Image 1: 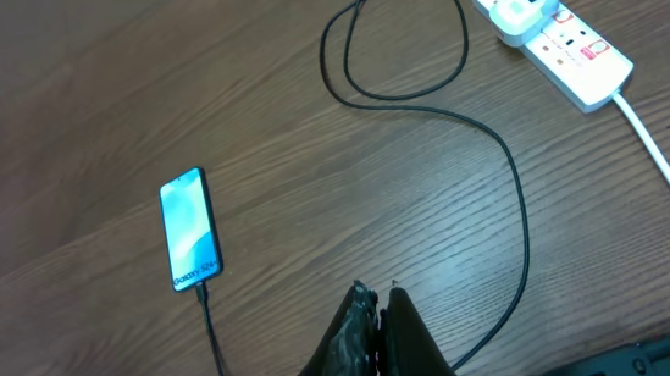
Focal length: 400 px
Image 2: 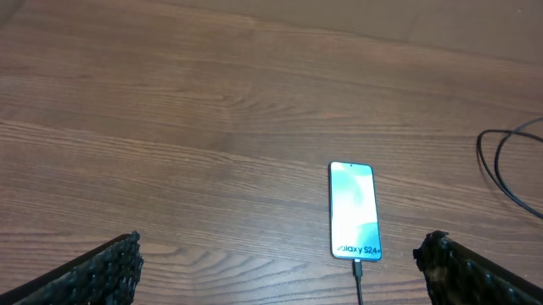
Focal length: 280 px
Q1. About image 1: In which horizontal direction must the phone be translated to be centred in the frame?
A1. right

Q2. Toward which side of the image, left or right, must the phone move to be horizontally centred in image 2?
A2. left

